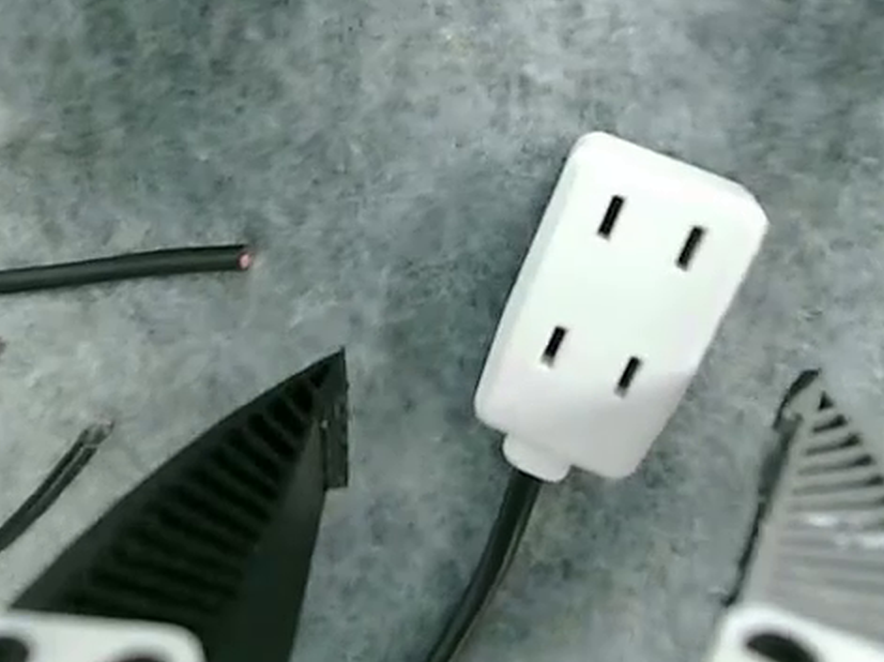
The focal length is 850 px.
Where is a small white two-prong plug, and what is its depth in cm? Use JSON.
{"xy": [646, 244], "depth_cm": 12.1}
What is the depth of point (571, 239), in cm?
12.4
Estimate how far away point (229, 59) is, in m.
0.151
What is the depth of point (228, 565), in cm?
9.0
